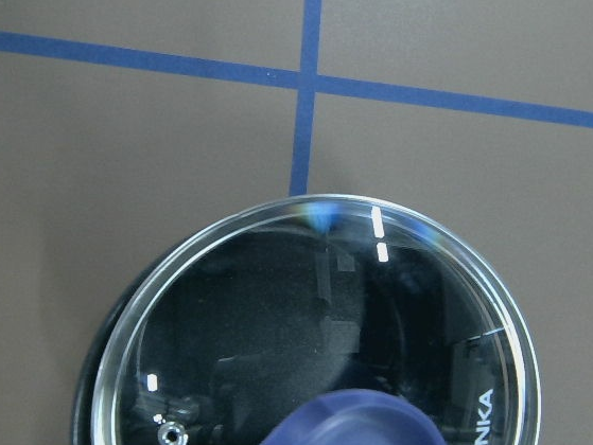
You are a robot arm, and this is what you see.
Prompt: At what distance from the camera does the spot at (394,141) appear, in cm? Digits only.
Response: 28.8

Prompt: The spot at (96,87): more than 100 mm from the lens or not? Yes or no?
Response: Yes

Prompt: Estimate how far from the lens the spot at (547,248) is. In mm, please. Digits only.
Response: 309

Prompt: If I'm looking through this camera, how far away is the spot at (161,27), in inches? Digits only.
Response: 10.3

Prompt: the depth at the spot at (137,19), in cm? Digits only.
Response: 26.0

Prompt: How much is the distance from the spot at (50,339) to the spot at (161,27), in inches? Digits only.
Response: 6.9

